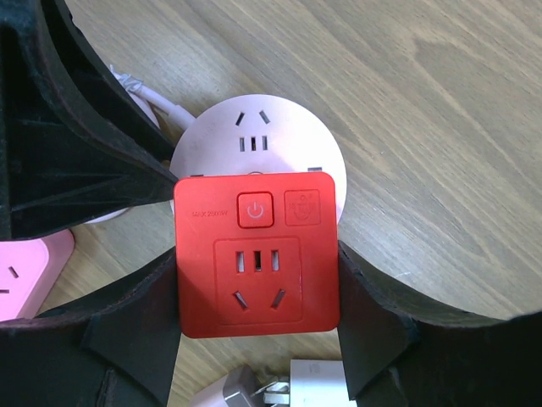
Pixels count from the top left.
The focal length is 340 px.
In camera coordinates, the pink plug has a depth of 19.3 cm.
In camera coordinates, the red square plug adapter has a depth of 12.1 cm.
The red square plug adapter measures 5.8 cm across.
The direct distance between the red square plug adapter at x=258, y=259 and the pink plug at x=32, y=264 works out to 15.3 cm.
